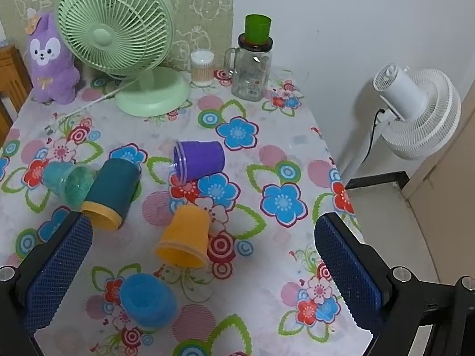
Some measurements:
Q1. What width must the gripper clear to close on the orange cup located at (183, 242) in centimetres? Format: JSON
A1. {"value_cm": 6.0}

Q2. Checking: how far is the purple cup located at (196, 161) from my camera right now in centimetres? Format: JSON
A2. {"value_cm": 42.8}

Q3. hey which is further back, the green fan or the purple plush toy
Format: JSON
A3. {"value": "purple plush toy"}

